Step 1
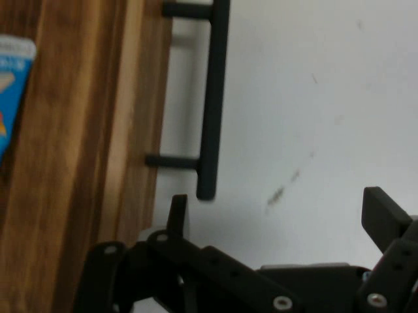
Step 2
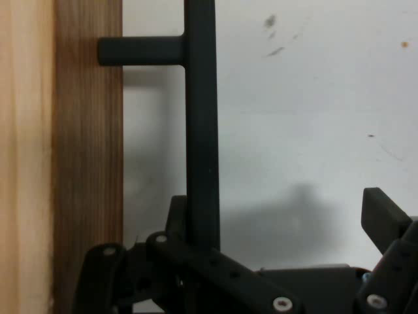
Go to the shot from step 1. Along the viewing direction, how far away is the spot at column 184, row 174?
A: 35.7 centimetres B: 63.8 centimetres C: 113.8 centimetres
A
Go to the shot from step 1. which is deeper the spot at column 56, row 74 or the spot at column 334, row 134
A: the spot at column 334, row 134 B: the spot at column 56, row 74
A
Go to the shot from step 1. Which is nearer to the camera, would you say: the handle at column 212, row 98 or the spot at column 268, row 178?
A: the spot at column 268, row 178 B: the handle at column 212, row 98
B
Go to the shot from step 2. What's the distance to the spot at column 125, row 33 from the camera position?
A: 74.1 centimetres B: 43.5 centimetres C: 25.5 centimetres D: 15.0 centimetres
C
